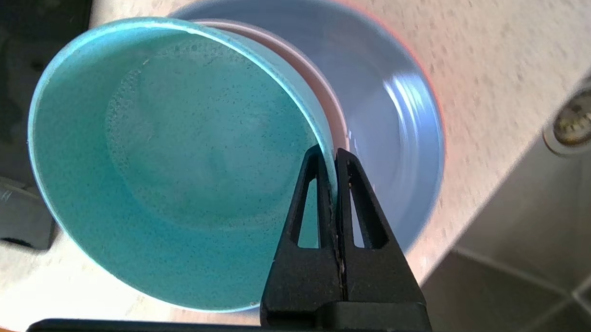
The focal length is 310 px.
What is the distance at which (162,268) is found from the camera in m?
0.17

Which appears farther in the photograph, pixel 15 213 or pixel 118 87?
pixel 15 213

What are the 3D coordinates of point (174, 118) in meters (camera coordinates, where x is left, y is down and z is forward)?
(0.065, -0.026, 0.168)

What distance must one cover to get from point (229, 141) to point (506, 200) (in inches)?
20.03

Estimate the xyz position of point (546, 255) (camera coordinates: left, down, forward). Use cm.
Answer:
(-45.4, 16.2, 55.4)

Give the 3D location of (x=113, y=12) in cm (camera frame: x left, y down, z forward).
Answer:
(10.2, -8.6, 17.4)

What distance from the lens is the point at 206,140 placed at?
0.569 ft

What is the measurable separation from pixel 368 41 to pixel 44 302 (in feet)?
1.06

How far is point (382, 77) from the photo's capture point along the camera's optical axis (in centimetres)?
19.6

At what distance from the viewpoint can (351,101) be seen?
8.01 inches

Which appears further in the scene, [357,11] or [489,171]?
[489,171]

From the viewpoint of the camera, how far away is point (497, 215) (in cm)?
51.3

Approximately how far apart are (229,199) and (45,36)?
139 mm

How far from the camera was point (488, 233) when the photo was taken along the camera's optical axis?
0.53m

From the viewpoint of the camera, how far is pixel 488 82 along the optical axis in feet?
0.68

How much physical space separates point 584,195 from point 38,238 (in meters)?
0.73

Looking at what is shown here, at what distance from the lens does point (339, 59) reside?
7.60 inches

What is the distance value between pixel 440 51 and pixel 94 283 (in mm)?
313

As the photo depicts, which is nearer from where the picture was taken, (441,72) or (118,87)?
(118,87)

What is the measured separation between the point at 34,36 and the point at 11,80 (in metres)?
0.03

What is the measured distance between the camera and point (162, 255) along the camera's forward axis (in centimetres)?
17.4
